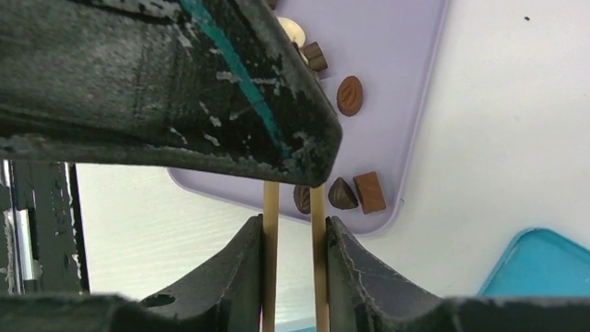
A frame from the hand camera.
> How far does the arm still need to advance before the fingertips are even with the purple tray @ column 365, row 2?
29.5 centimetres
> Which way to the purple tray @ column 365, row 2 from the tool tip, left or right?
right
